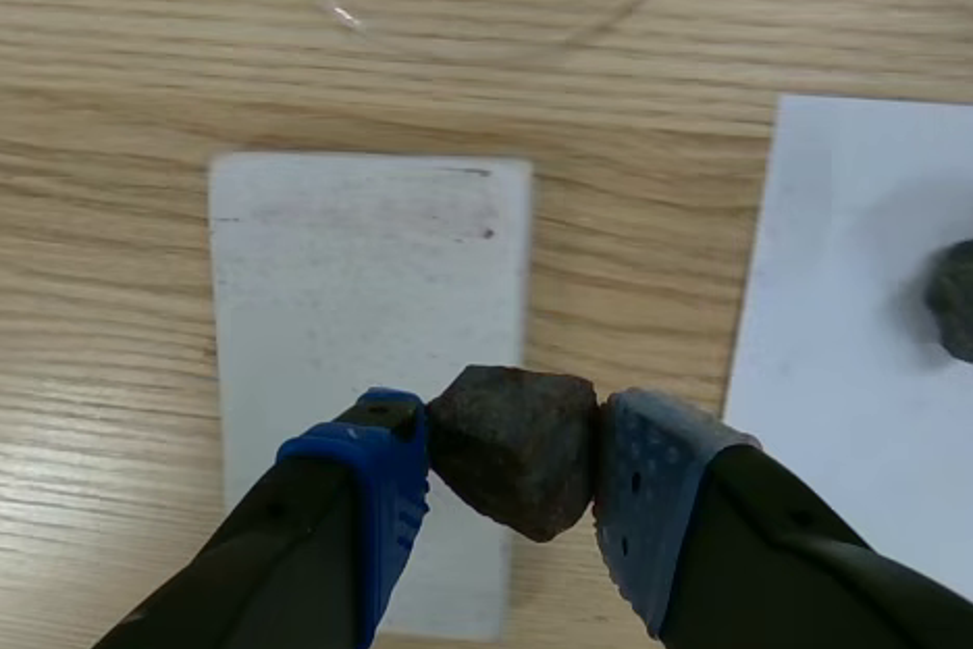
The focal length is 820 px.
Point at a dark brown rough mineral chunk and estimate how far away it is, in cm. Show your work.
Position in the image: (508, 429)
Edge pixels: (428, 449), (592, 458)
Size in the image = sqrt((592 - 428)**2 + (458 - 449)**2) = 164 px
Real size ~ 2.8 cm
Distance from the camera = focal length * real size / size in the image = 820 * 2.8 / 164 = 14.0 cm
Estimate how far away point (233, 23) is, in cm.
16.1
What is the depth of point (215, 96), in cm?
16.5
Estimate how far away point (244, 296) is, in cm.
16.4
